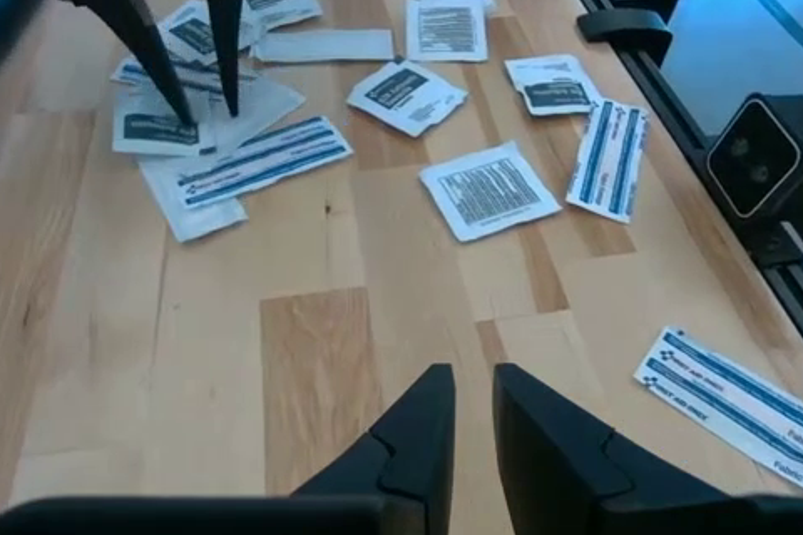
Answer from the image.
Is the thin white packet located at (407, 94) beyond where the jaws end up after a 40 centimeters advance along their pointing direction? no
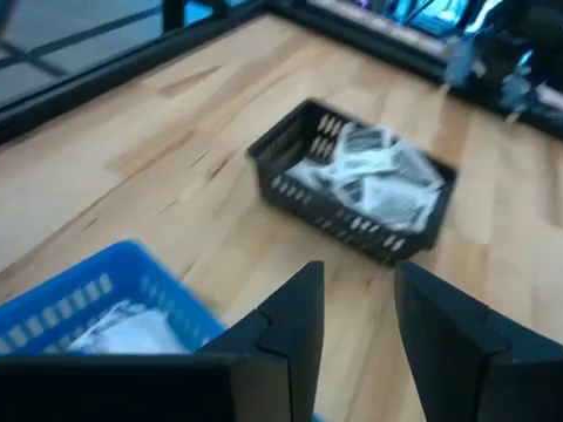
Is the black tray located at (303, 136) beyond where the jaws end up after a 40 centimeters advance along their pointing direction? no
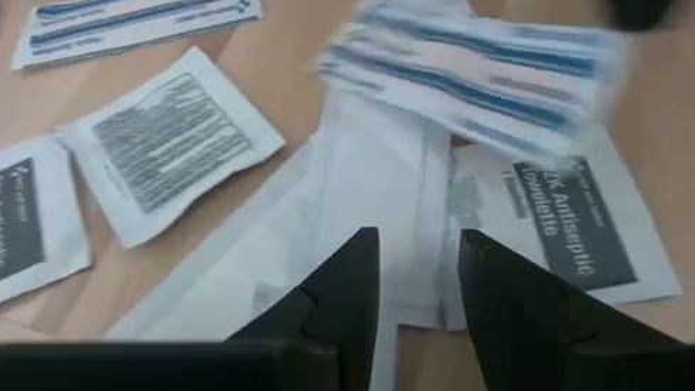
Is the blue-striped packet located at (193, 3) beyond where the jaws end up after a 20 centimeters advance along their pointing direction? no
